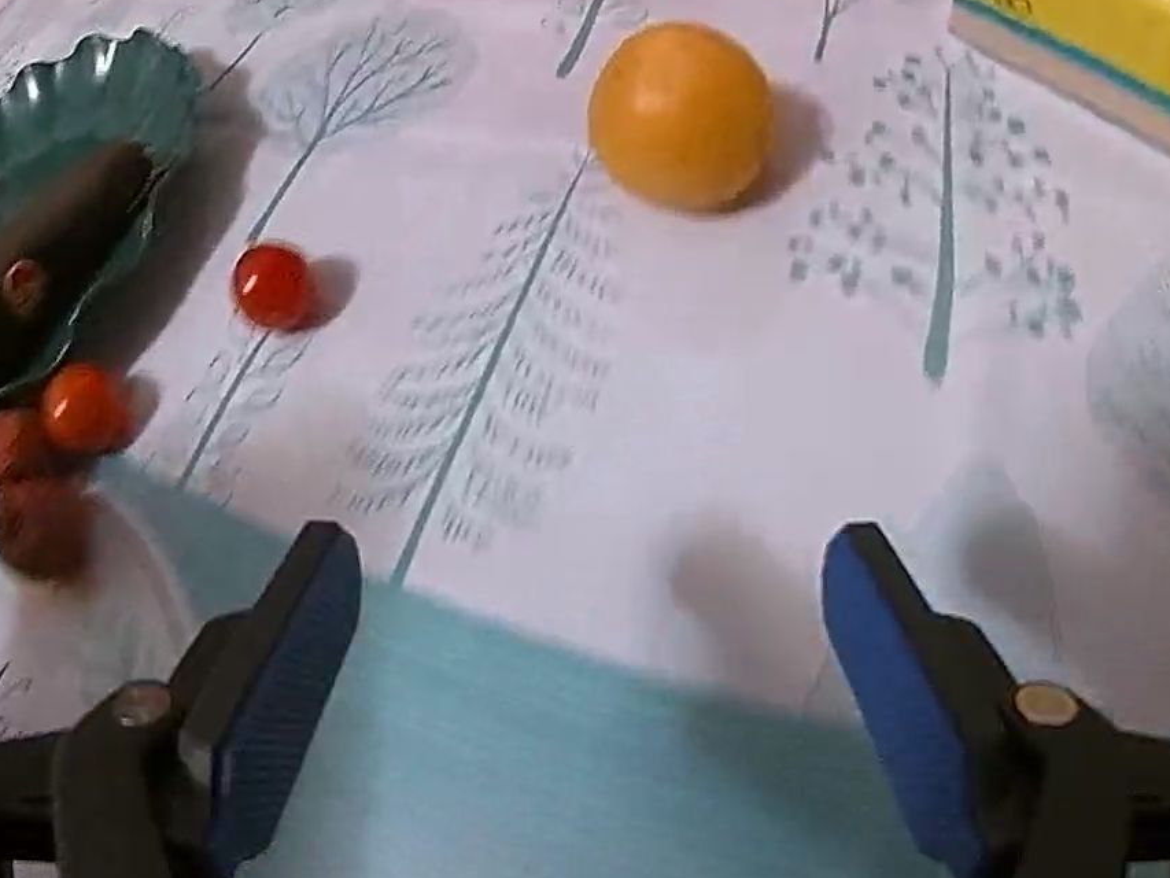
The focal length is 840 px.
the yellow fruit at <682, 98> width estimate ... 5 centimeters
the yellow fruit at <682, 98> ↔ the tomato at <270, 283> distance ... 13 centimeters
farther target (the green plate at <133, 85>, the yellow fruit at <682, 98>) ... The green plate
